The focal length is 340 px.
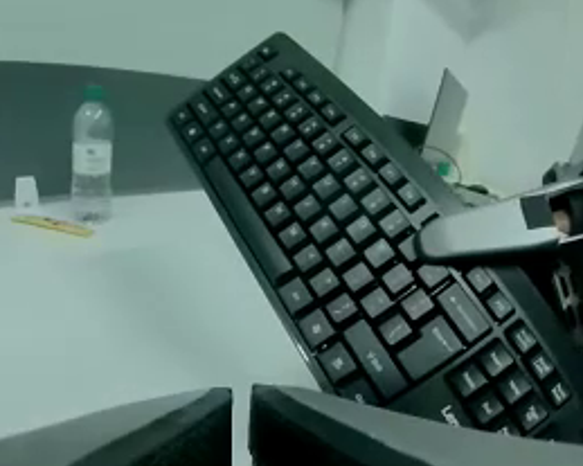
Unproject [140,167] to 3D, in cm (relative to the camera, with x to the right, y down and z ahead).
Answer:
(-30.3, -13.2, 63.4)

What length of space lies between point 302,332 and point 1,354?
26.2 cm

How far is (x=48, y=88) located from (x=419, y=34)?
1.455 meters

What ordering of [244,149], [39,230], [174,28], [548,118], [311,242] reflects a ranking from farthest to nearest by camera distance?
1. [548,118]
2. [174,28]
3. [39,230]
4. [244,149]
5. [311,242]

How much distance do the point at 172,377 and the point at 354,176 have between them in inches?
8.69

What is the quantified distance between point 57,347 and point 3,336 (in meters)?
0.057

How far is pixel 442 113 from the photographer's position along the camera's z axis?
1255 millimetres

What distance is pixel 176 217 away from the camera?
600 mm

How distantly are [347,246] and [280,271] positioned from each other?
0.149 feet

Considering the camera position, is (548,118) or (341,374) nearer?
(341,374)

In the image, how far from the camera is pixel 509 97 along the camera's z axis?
1.684 meters

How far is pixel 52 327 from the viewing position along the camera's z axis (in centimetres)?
27.8

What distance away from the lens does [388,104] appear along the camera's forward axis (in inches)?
51.61

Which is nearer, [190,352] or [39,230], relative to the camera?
[190,352]

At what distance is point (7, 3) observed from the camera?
0.497 meters

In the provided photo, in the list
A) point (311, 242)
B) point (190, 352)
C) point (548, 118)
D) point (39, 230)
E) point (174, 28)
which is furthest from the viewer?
point (548, 118)

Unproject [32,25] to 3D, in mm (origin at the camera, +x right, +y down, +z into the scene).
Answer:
(-578, -473, 558)

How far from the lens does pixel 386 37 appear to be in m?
1.156

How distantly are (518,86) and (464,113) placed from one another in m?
0.340

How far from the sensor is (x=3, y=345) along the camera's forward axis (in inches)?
9.28

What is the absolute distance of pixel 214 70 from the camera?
95.0 cm

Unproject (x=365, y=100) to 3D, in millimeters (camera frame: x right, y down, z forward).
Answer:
(296, -510, 1258)
